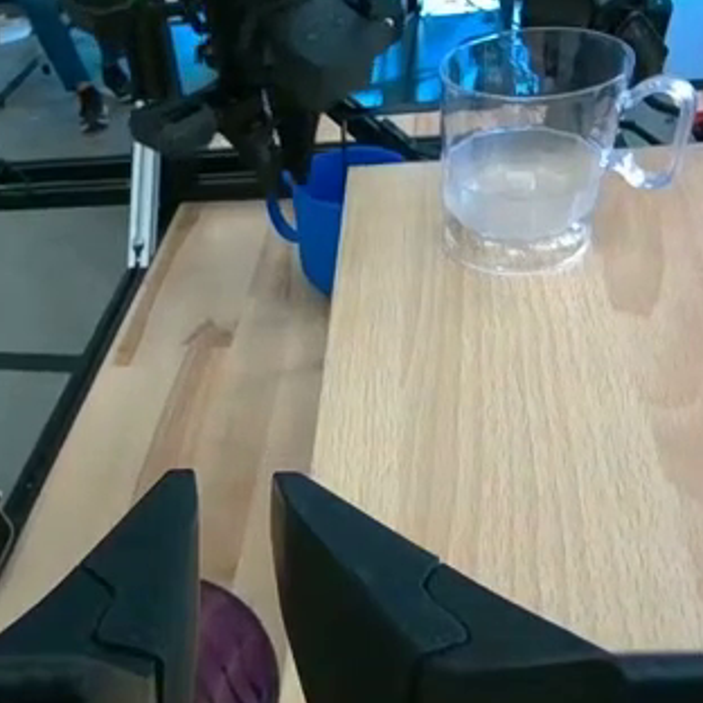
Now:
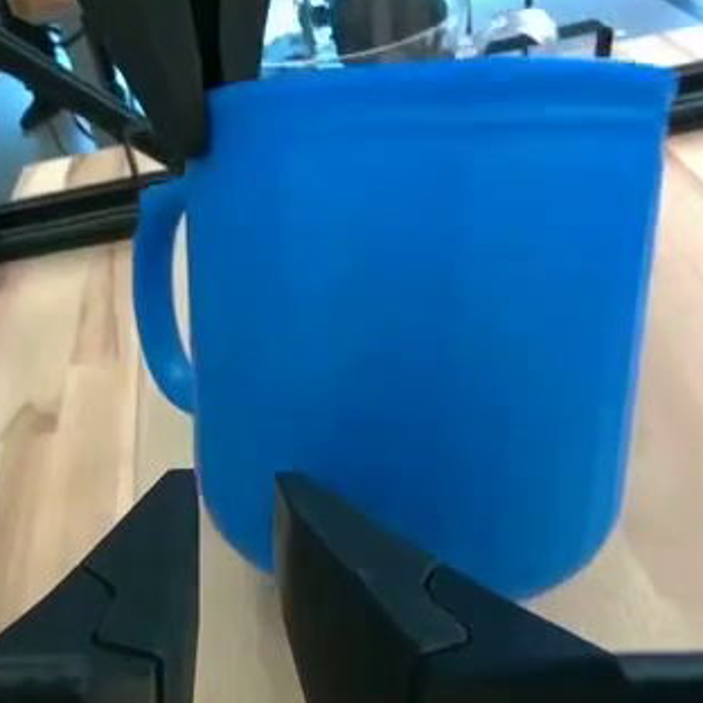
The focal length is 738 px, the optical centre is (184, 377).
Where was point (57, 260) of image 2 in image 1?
[248, 206]
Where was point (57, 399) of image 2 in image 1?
[234, 321]
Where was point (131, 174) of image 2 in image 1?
[320, 139]
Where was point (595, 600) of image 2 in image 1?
[624, 484]
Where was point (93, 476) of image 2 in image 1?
[257, 385]
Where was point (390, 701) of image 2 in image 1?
on the gripper
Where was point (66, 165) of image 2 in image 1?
hidden
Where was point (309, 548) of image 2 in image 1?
on the gripper
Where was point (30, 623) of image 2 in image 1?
on the gripper
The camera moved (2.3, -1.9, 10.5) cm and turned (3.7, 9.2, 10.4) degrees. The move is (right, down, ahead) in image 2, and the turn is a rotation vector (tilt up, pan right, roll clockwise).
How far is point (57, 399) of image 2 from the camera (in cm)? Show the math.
Same point in image 1: (234, 321)
Lens distortion: small
Corrected for the turn = (234, 321) rotated by (-3.7, -9.2, -10.4) degrees = (109, 371)
Disparity in x = 109 − 57 = 52 px
Pixels from centre = 109 − 184 = -75 px
Depth = (focal length × move right − pixels from centre × move ahead) / disparity = (738 × 2.3 − (-75) × 10.5) / 52 = (1697.4 − (-787.5)) / 52 = 2484.9 / 52 = 47.8 cm
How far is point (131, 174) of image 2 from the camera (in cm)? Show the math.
Same point in image 1: (320, 139)
Lens distortion: small
Corrected for the turn = (320, 139) rotated by (-3.7, -9.2, -10.4) degrees = (160, 184)
Disparity in x = 160 − 131 = 29 px
Pixels from centre = 160 − 184 = -24 px
Depth = (focal length × move right − pixels from centre × move ahead) / disparity = (738 × 2.3 − (-24) × 10.5) / 29 = (1697.4 − (-252)) / 29 = 1949.4 / 29 = 67.2 cm
